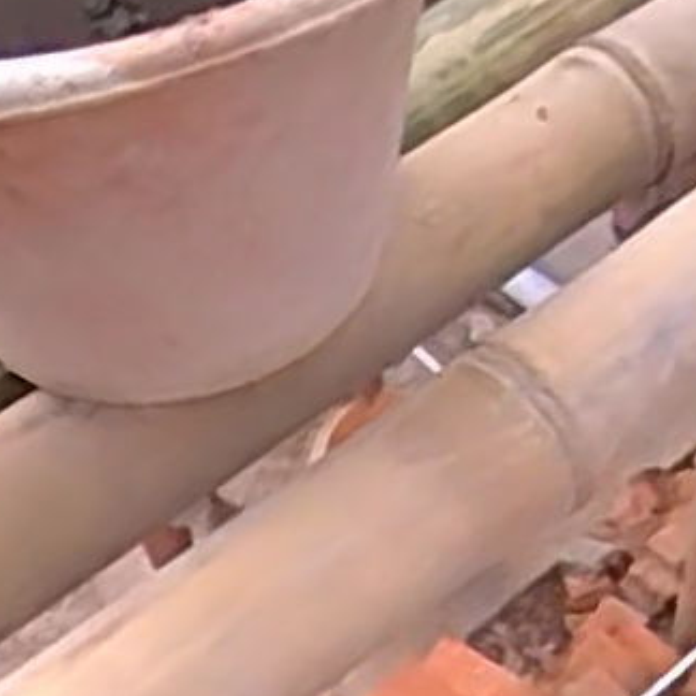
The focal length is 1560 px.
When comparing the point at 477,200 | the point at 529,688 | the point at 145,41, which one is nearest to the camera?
the point at 145,41

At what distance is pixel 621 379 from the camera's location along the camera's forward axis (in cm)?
53.0

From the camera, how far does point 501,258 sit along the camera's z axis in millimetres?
579

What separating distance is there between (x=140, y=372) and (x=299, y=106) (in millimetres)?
112

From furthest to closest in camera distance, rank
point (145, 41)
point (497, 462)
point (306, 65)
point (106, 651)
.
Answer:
point (497, 462)
point (106, 651)
point (306, 65)
point (145, 41)

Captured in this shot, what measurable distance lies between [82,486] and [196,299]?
85 mm

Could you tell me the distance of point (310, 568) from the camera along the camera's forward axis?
476mm

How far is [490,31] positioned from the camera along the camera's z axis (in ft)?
2.10

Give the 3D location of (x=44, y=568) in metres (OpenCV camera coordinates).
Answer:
(-0.101, 0.073, 0.511)

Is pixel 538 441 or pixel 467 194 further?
pixel 467 194

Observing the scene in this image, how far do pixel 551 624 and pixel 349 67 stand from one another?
246.3 cm

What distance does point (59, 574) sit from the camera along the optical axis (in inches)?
20.34

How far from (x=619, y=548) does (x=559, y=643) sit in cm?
19.6

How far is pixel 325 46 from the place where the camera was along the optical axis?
0.40m

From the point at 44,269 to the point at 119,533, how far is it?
0.12 metres

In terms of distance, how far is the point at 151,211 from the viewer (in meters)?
0.43

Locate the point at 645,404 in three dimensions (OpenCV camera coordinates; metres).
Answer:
(0.098, 0.019, 0.527)

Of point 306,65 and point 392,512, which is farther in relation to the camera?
point 392,512

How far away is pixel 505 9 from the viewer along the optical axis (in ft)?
2.12

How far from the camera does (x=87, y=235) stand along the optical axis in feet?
1.41

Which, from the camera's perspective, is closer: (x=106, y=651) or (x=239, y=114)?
(x=239, y=114)

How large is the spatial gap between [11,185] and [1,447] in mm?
124

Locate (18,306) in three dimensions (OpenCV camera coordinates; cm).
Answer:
(-10.0, -1.3, 46.8)
